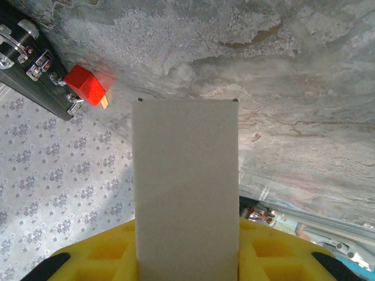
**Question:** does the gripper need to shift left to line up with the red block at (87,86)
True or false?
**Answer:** True.

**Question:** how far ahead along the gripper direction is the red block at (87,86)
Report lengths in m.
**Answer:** 0.257

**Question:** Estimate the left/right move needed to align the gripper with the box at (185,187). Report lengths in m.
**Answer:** 0.002 to the left

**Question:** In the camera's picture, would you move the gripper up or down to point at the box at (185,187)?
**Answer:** up

